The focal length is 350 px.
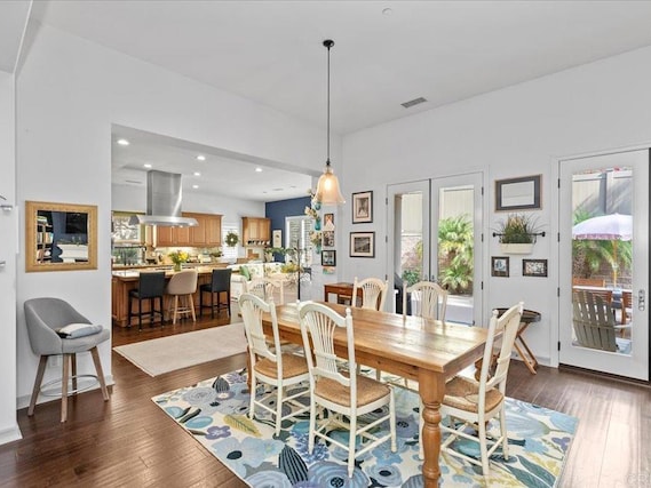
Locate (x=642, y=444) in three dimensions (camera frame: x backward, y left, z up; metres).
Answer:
(-2.51, -2.23, -1.41)

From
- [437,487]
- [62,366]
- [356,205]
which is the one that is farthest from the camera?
[356,205]

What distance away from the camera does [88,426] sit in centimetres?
268

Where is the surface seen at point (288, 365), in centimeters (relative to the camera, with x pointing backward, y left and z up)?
(-285, 30, -99)

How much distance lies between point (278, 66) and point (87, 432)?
3807mm

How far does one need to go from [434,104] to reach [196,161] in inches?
179

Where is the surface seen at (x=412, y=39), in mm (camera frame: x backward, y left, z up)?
(-3336, -821, 1940)

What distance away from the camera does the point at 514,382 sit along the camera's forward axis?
12.0 ft

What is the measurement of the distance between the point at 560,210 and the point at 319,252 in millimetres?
3622

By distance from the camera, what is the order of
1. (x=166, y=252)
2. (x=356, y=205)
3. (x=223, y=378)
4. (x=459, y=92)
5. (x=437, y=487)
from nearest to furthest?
(x=437, y=487) → (x=223, y=378) → (x=459, y=92) → (x=356, y=205) → (x=166, y=252)

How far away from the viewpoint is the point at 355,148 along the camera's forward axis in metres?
5.98

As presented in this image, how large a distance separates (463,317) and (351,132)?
3.44 m

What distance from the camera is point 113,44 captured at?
11.0 feet

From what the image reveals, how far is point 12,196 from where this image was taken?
2.51m

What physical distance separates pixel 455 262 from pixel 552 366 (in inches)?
63.3

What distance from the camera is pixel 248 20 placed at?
3029mm

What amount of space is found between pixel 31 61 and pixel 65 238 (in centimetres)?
156

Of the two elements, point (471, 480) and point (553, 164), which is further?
point (553, 164)

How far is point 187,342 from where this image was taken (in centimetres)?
499

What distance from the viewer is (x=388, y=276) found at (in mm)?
5531

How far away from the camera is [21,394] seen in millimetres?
2944

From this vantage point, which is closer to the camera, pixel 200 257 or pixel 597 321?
pixel 597 321

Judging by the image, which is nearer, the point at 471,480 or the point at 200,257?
the point at 471,480
